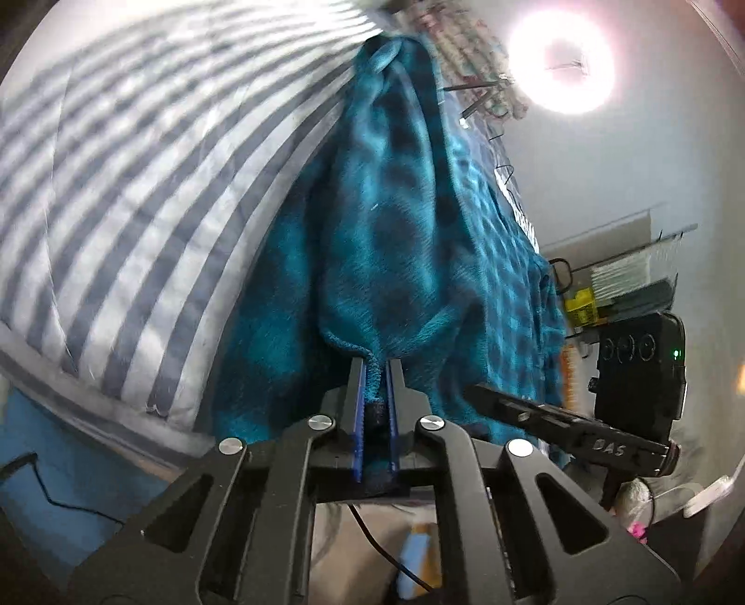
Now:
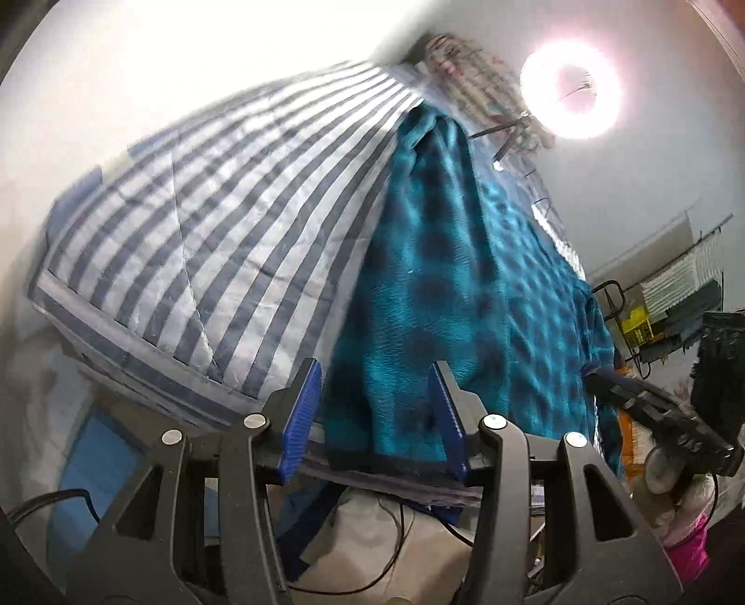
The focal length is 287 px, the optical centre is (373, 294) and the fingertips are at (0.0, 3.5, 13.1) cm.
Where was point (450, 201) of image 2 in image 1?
[415, 133]
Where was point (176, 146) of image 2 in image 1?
[80, 60]
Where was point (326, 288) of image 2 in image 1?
[223, 238]
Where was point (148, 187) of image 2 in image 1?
[34, 112]
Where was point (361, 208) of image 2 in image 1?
[292, 135]
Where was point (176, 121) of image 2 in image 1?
[91, 35]
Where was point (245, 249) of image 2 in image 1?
[122, 183]
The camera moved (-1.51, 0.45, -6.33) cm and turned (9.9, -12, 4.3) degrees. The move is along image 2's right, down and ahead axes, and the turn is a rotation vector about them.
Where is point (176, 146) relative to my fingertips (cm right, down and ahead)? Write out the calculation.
In image 1: (80, 60)
Lens distortion: too large to triangulate
Estimated depth ~ 17.2 cm
Right of the camera ~ -16.4 cm
Down from the camera ~ -12.3 cm
Offset = (right, down, depth) - fingertips = (-16.4, -12.3, 17.2) - (0.0, 3.5, 13.1) = (-16.4, -15.8, 4.1) cm
If I closed now, would that point be between the fingertips? no
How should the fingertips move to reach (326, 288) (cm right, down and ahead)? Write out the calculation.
In image 1: (223, 238)
Lens distortion: too large to triangulate
Estimated depth ~ 21.9 cm
Right of the camera = (x - centre x) * depth / focal length = (326 - 373) * 21.9 / 287 = -3.6 cm
Down from the camera = (y - centre y) * depth / focal length = (288 - 294) * 21.9 / 287 = -0.5 cm
Offset = (right, down, depth) - fingertips = (-3.6, -0.5, 21.9) - (0.0, 3.5, 13.1) = (-3.6, -4.0, 8.8) cm
If I closed now, would that point be between the fingertips? no
